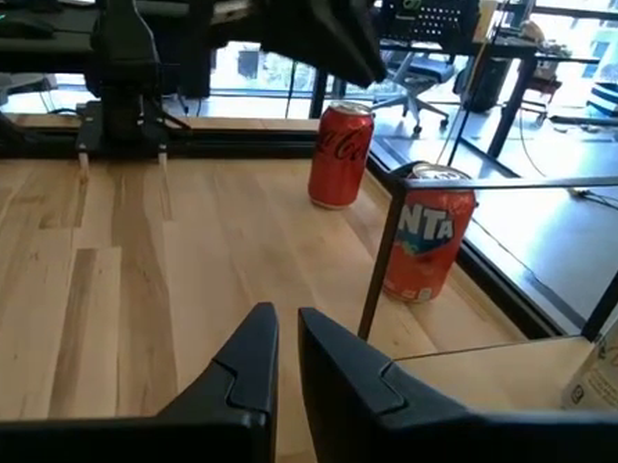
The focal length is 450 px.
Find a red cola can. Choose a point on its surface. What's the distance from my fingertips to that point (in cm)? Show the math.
Where the fingertips would meet: pixel (298, 323), depth ≈ 10.9 cm
Red cola can: pixel (341, 155), depth ≈ 54.0 cm
Ahead = object depth - fingertip depth = 54.0 - 10.9 = 43.1 cm
Right of the fingertips ≈ 9.3 cm
Down from the fingertips ≈ -12.7 cm
Straight-line distance = √(ahead² + right² + down²) = √(43.1² + 9.3² + (-12.7)²) = 45.9 cm
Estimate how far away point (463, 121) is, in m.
3.172
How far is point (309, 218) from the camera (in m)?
0.557
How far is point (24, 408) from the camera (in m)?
0.304
